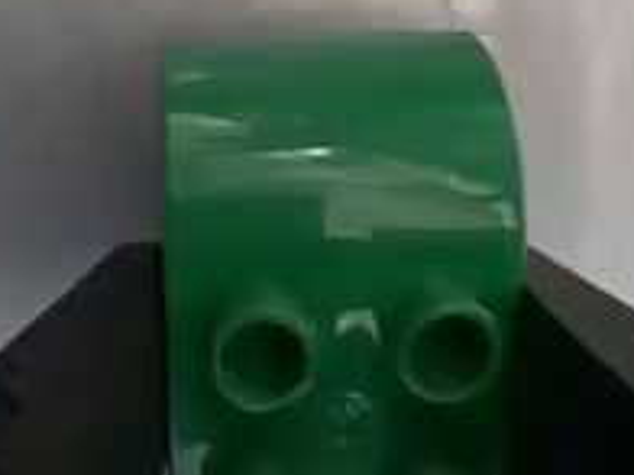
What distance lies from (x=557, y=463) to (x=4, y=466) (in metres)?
0.046

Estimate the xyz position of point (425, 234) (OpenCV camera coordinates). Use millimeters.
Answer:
(9, 0, 90)

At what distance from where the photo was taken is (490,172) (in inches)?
3.61

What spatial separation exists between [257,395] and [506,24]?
53 millimetres

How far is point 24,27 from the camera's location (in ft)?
0.350

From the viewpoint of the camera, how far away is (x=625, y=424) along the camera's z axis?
0.077 metres

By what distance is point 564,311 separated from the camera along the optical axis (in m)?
0.090

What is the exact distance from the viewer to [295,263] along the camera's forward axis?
89mm

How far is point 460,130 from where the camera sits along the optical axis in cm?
9.2

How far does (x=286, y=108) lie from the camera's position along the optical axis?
0.299 feet

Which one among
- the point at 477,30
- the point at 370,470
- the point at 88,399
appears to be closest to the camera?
the point at 88,399

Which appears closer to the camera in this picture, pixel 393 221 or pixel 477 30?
pixel 393 221

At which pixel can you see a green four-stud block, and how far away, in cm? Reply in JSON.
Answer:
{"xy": [338, 305], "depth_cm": 9.1}

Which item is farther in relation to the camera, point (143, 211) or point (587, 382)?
point (143, 211)

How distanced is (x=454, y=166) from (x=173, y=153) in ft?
0.079

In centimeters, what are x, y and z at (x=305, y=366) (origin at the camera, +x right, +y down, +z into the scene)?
(-0.1, 1.1, 8.9)

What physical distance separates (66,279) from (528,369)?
0.051 meters

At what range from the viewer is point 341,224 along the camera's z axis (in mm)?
89
